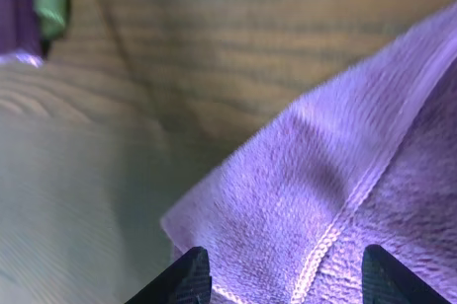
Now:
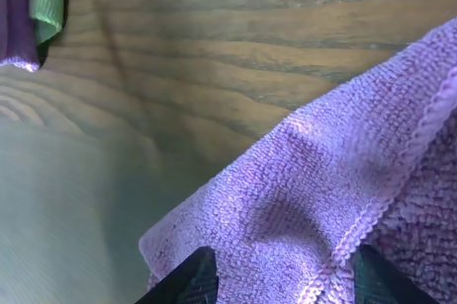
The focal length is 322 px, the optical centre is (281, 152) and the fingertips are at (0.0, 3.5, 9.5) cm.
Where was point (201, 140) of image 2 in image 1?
[205, 119]
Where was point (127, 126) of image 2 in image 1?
[133, 111]
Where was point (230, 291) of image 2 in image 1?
[246, 257]
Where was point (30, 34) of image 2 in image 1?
[34, 29]
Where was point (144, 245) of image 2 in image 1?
[167, 223]
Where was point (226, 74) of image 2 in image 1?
[227, 59]
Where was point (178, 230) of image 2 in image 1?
[198, 207]
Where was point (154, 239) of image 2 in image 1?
[176, 217]
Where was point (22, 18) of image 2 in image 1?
[27, 13]
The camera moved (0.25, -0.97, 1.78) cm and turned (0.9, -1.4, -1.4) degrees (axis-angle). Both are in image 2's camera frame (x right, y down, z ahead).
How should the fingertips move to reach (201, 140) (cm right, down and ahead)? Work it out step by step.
Match in image 1: (205, 119)
Lens distortion: small, but the point shifts too little to triangulate reliably
Depth by eye ≈ 14.8 cm
Right of the camera = (x − centre x) × depth / focal length = (201 − 281) × 14.8 / 322 = -3.7 cm
Down from the camera = (y − centre y) × depth / focal length = (140 − 152) × 14.8 / 322 = -0.6 cm
From the fingertips = (right, down, depth) − fingertips = (-3.7, -0.6, 14.8) − (0.0, 3.5, 9.5) = (-3.7, -4.1, 5.3) cm
If I closed now, would that point be between the fingertips? no
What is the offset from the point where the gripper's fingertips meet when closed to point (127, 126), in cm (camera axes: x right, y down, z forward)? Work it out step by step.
Match in image 1: (133, 111)
Lens distortion: small
With the camera's turn undone = (133, 111) rotated by (-0.9, 1.4, 1.4) degrees = (144, 113)
Shift in x = 144 − 127 = 17 px
Pixels from centre = 144 − 281 = -137 px
Depth = (focal length × move right − pixels from centre × move ahead) / shift = (322 × 0.25 − (-137) × 1.78) / 17 = (80.5 − (-243.86)) / 17 = 324.36 / 17 = 19.1 cm
Right of the camera ≈ -9.3 cm
Down from the camera ≈ -1.5 cm
From the fingertips = (right, down, depth) − fingertips = (-9.3, -1.5, 19.1) − (0.0, 3.5, 9.5) = (-9.3, -5.0, 9.6) cm
If I closed now, would that point be between the fingertips? no
